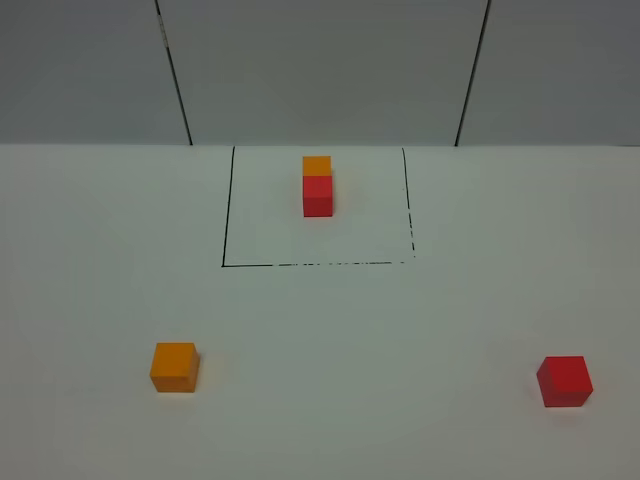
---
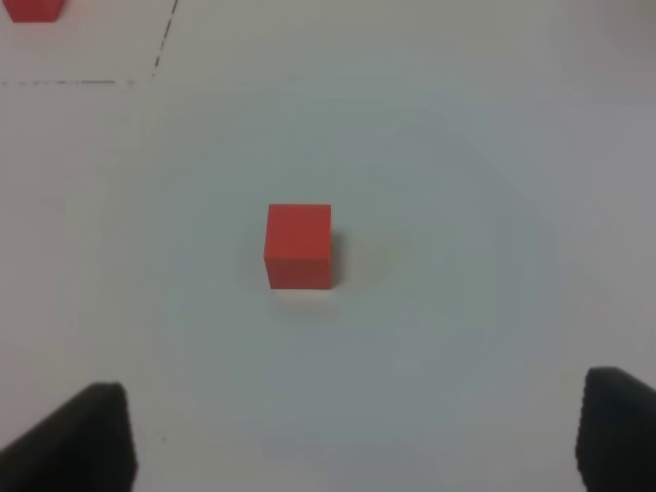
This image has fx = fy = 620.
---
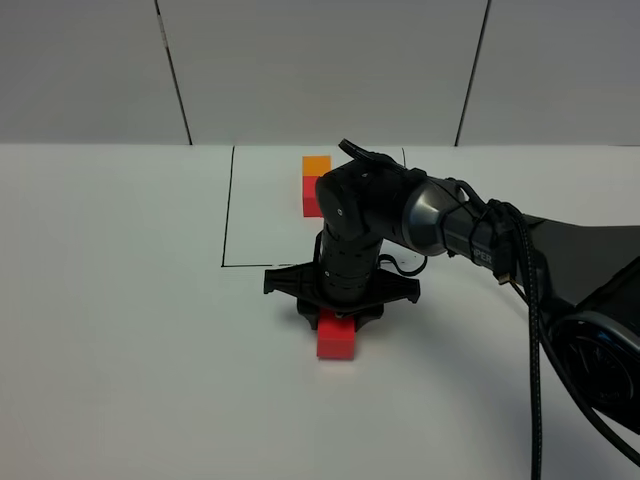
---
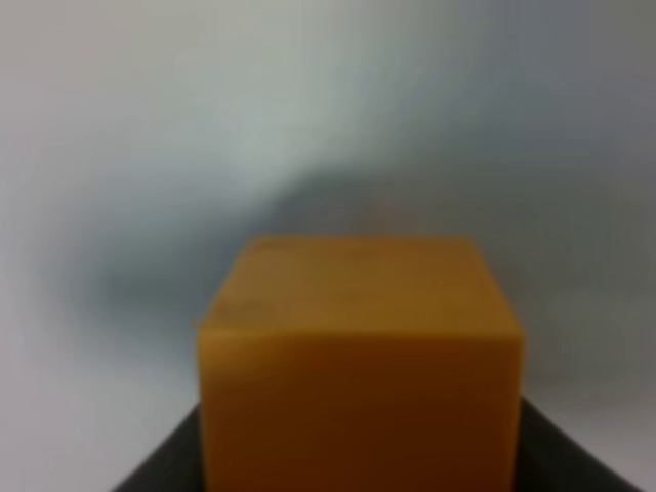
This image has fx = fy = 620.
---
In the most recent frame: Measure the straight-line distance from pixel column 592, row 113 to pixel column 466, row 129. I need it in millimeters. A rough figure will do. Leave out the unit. 24
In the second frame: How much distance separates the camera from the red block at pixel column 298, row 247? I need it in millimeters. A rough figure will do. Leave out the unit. 337
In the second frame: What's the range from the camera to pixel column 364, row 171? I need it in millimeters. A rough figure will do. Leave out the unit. 420
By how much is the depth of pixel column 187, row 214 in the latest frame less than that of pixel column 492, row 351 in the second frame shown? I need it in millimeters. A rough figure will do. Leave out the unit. 204
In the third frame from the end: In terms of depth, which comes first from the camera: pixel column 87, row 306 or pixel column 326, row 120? pixel column 87, row 306
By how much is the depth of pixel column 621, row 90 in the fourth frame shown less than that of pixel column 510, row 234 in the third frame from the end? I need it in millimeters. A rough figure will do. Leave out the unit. 268
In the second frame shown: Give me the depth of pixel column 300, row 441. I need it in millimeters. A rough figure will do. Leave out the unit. 315
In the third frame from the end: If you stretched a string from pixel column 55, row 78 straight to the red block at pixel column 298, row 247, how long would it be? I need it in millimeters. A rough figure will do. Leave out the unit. 267
